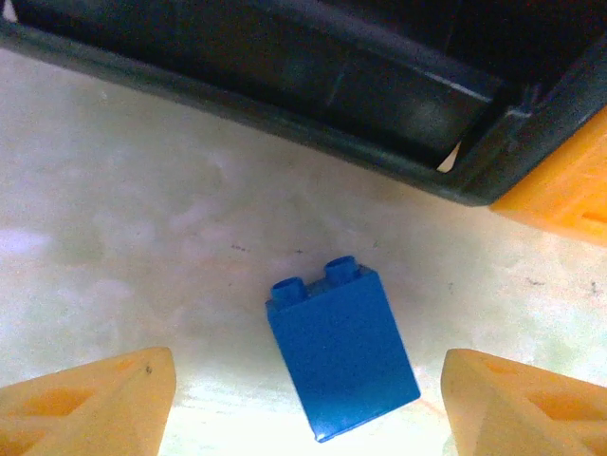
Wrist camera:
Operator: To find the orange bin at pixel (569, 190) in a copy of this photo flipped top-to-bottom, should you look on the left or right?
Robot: right
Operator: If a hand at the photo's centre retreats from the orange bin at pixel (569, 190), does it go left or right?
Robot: left
